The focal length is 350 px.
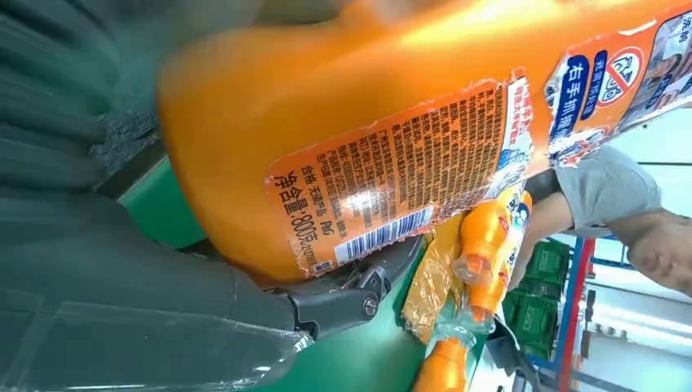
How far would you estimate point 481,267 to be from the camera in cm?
53.9

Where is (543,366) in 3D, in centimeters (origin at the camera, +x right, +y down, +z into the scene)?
(121.2, 103.1, 215.0)

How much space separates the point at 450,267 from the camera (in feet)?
1.88

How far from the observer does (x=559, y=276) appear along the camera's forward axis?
257.4 centimetres

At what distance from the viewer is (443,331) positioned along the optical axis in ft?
1.94

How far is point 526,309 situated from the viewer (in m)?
2.46

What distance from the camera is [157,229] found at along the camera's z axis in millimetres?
206

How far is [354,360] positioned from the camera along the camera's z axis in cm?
39.2

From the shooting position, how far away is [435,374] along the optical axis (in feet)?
1.60

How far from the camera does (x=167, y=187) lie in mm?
208
